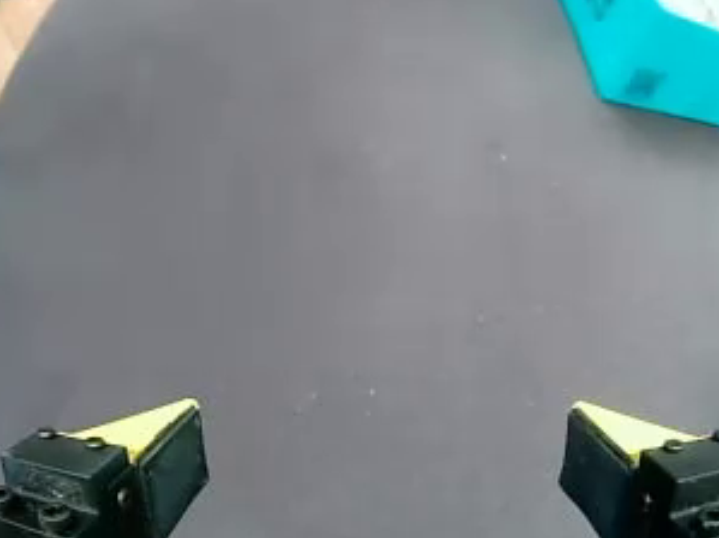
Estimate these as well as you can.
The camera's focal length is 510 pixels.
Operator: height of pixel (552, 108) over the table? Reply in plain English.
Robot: Pixel (552, 108) is 0.000 m above the table.
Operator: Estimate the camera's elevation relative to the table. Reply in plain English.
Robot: The camera is 0.344 m above the table.
